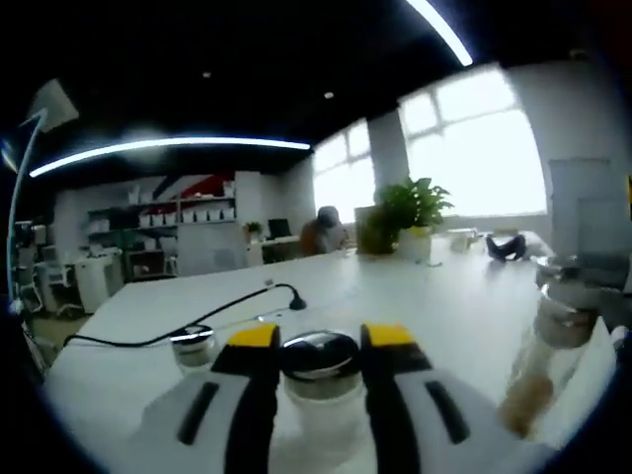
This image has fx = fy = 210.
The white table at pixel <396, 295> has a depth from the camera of forty-three centimetres.
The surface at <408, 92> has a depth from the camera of two hundred twenty-one centimetres.
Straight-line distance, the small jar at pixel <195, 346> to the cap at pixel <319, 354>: eleven centimetres.
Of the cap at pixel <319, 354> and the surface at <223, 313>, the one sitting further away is the surface at <223, 313>.
